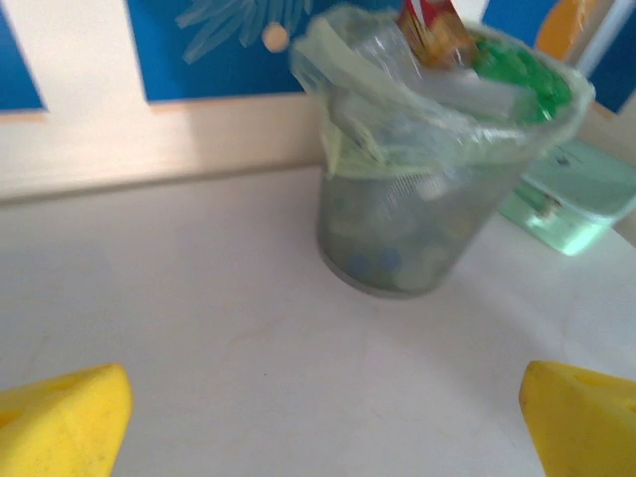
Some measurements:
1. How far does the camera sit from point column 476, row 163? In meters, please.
The depth is 0.354 metres.
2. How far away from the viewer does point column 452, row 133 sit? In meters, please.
It's roughly 0.318 metres from the lens.
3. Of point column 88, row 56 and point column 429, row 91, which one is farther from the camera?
Point column 88, row 56 is the farther one.
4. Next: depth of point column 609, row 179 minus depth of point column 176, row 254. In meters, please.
Approximately 0.111 metres.
